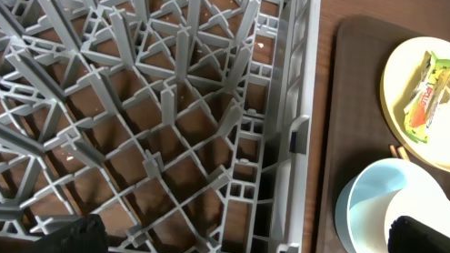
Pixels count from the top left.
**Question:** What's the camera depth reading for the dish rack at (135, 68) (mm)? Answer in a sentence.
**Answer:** In camera coordinates, the dish rack has a depth of 302 mm.

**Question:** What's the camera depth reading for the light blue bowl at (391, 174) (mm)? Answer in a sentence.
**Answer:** In camera coordinates, the light blue bowl has a depth of 312 mm.

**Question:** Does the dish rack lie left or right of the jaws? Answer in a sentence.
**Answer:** From the hand's current position, the dish rack is to the left.

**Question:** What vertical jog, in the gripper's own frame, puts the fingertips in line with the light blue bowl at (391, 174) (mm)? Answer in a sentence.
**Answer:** The up/down move of the end effector in its own frame that lines it up with the light blue bowl at (391, 174) is 109 mm down.

